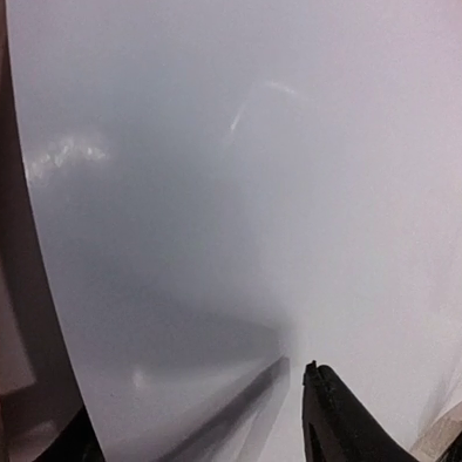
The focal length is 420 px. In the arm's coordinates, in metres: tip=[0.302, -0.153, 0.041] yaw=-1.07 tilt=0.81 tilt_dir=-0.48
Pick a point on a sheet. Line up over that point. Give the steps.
Sheet: pixel (262, 134)
Spot straight below the gripper: (207, 379)
Gap right in the picture ≈ 0.026 m
Gap up in the picture ≈ 0.063 m
Picture right, in the arm's axes = (cos(yaw), sin(yaw)) = (cos(-1.07), sin(-1.07)) = (0.480, -0.877)
Picture up, in the arm's axes = (-sin(yaw), cos(yaw)) = (0.877, 0.480)
Move = gap right × picture right + gap up × picture up = 0.026 × (0.480, -0.877) + 0.063 × (0.877, 0.480) = (0.068, 0.007) m
New position = tip + move = (0.302, -0.153) + (0.068, 0.007) = (0.370, -0.146) m
Length of the move = √(0.068² + 0.007²) = 0.068 m
Lined up before moving (within 0.02 m)? 0.068 ≥ 0.02, so no
